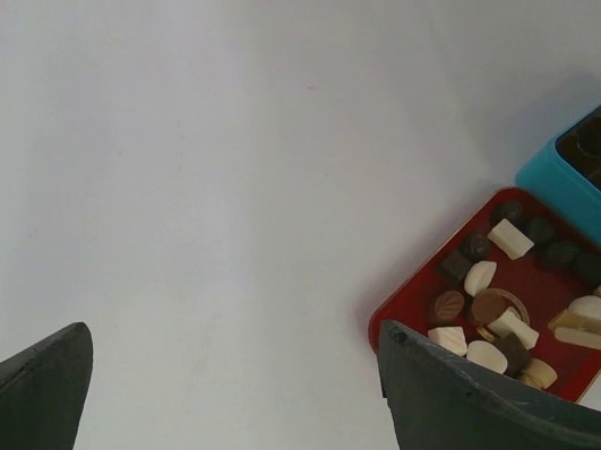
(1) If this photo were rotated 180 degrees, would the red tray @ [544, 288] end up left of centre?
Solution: yes
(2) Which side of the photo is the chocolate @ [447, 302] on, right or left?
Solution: right
